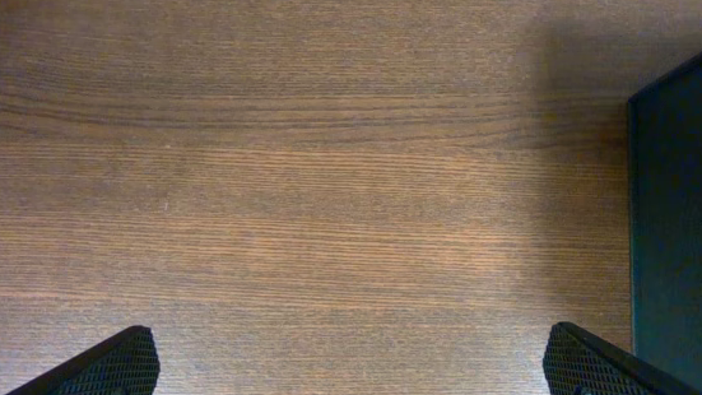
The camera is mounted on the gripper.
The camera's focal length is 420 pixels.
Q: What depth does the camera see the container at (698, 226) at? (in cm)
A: Approximately 20.1 cm.
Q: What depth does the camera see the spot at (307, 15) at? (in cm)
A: Approximately 27.5 cm.
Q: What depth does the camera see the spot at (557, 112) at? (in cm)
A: Approximately 26.5 cm.
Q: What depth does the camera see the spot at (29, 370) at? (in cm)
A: Approximately 23.7 cm.
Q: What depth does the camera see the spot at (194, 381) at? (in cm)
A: Approximately 23.6 cm.
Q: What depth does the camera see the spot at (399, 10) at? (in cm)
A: Approximately 27.7 cm.
